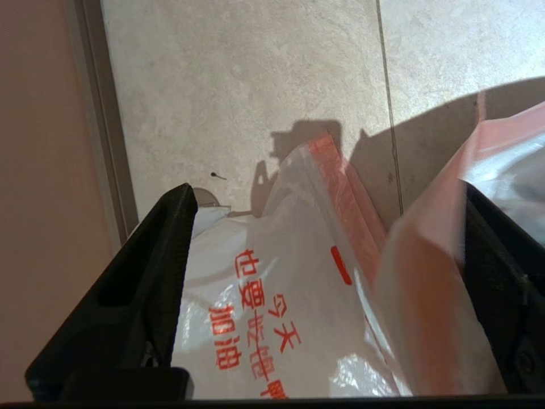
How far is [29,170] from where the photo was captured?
0.347 m

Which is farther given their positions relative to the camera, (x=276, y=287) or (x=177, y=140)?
(x=177, y=140)

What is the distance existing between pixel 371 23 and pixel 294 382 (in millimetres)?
333

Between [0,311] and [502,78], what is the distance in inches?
18.55

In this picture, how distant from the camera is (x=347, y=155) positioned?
1.235 ft

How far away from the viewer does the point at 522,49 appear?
32.5 centimetres

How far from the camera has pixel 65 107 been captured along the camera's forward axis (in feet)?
1.308

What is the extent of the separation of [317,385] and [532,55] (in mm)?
341

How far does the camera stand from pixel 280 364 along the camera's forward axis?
0.990 ft

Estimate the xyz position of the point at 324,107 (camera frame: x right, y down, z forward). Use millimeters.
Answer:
(52, -99, 378)

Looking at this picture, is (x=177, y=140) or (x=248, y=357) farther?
(x=177, y=140)

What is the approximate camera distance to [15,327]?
12.09 inches

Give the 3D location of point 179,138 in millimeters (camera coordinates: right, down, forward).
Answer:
(-106, -75, 423)

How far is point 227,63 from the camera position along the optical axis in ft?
1.301

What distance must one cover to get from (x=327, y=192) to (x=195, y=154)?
0.160 m

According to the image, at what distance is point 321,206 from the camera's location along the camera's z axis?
34.7cm

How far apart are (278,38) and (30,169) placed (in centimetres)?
26.9

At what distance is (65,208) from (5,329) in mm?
124

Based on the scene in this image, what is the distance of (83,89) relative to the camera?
423mm

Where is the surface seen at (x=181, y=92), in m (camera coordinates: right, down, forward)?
(-0.102, -0.124, 0.415)
